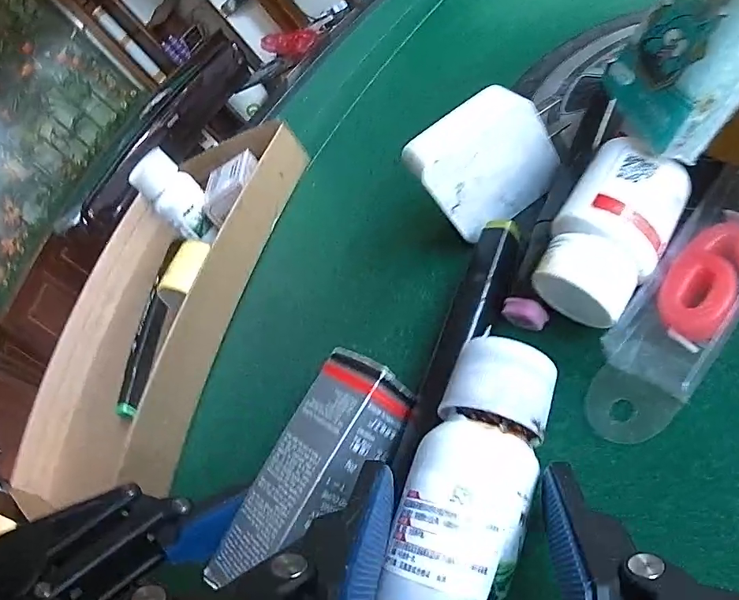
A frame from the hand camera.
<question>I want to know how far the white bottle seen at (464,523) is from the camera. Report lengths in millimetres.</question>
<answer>98 millimetres</answer>
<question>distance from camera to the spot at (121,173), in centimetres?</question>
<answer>145.2 centimetres</answer>
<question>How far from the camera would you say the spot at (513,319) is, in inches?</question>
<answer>6.1 inches</answer>
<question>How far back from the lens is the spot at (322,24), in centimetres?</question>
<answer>248.5 centimetres</answer>
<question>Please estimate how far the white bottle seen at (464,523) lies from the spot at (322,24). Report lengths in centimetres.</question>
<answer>291.3 centimetres</answer>
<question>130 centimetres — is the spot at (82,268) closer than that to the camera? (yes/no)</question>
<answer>no</answer>
